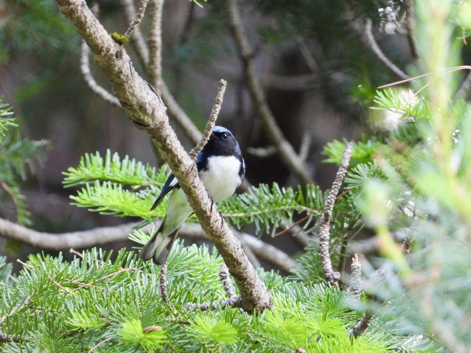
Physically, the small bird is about 0.120 m in length.
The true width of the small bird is 0.043 m.
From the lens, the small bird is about 0.536 m away.
